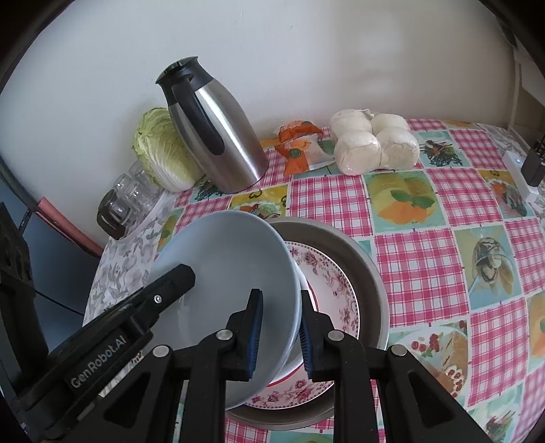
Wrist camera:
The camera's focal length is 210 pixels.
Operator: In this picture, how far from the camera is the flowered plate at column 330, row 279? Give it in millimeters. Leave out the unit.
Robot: 211
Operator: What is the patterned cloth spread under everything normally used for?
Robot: It is used to cover and protect a table and make it look nice.
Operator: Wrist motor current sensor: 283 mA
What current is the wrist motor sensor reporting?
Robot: 283 mA
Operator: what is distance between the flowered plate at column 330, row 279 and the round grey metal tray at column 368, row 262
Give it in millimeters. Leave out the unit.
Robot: 43
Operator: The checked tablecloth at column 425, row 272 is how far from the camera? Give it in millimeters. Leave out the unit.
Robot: 213
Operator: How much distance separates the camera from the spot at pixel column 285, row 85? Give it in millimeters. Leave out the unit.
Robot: 377
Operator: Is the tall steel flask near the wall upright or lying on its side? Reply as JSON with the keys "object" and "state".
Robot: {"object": "steel flask", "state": "upright"}
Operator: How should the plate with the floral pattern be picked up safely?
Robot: Gently by the rim, keeping it level.
